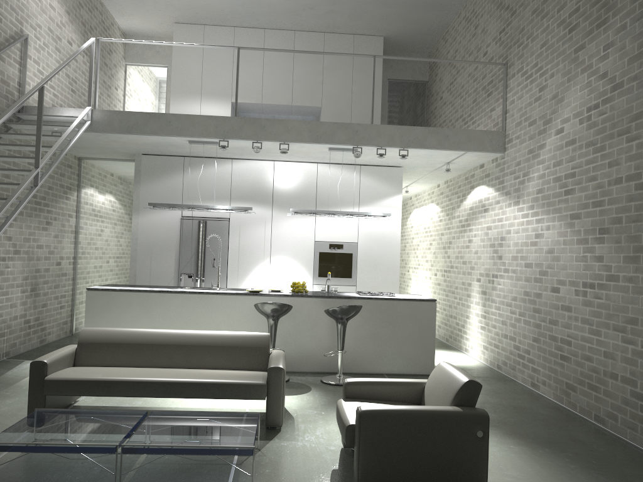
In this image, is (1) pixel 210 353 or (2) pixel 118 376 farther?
(1) pixel 210 353

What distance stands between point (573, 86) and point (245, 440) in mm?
4864

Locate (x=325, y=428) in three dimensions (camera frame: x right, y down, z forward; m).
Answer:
(0.03, 1.61, 4.77)

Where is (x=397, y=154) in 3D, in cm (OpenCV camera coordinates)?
(111, -126, 811)

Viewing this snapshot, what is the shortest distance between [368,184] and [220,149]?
2687 mm

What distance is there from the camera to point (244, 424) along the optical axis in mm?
3958

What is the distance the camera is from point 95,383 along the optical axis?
4526 millimetres

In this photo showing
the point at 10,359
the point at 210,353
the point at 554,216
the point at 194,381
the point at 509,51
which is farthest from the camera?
the point at 509,51

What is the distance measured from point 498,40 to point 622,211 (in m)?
4.13

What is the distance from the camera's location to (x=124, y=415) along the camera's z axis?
13.4 feet

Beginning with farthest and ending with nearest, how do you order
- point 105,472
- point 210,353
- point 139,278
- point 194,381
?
1. point 139,278
2. point 210,353
3. point 194,381
4. point 105,472

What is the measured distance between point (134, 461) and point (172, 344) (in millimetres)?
1490

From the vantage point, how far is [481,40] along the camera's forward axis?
8.83 m

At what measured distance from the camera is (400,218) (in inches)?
357

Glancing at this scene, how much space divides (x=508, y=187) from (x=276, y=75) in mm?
5613

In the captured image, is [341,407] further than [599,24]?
No

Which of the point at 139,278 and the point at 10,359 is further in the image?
the point at 139,278

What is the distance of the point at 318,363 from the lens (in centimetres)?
703

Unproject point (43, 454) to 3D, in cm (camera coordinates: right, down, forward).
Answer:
(-197, 151, 395)

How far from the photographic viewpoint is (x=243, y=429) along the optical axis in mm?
3844

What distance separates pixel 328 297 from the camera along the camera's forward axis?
7065mm

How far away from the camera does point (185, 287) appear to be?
7625mm

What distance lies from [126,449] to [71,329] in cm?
663
